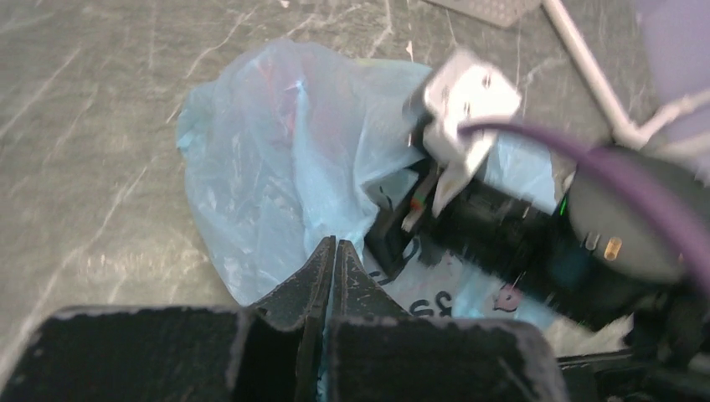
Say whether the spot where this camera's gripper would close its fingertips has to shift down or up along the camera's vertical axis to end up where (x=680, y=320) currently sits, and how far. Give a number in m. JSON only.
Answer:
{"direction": "down", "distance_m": 0.039}

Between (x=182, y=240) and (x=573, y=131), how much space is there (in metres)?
0.615

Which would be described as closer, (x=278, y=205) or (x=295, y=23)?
(x=278, y=205)

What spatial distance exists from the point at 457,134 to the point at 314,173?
0.089m

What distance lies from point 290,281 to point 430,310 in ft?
0.869

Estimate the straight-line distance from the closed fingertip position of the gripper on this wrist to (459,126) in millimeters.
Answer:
81

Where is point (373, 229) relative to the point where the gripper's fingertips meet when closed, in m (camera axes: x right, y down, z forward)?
(0.017, -0.002, 0.068)

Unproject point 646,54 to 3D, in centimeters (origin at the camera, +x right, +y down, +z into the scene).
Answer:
(63.4, -32.3, 77.3)

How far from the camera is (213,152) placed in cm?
26.1

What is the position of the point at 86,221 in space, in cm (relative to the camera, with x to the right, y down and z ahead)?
(-23.0, 1.6, 30.8)

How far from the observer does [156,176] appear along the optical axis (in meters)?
0.339

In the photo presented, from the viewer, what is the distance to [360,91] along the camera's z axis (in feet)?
0.800

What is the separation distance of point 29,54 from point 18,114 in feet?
0.195

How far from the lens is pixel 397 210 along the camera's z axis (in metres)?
0.215

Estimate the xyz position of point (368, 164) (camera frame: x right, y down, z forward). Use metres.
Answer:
(0.009, -0.023, 0.218)

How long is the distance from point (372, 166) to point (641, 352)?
0.183 m

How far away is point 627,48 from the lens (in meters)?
0.747

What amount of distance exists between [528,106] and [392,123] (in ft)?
1.448

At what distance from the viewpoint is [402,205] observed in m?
0.215

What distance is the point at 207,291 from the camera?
33.1 cm

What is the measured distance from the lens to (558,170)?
0.564 m

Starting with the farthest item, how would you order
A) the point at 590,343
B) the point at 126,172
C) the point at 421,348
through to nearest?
the point at 590,343, the point at 126,172, the point at 421,348

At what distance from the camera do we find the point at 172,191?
1.117ft

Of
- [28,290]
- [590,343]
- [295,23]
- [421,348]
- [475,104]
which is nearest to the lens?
[421,348]

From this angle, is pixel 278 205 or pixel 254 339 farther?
pixel 278 205

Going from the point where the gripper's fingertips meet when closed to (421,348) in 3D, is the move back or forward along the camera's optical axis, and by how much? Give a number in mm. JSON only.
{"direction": "back", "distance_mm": 118}
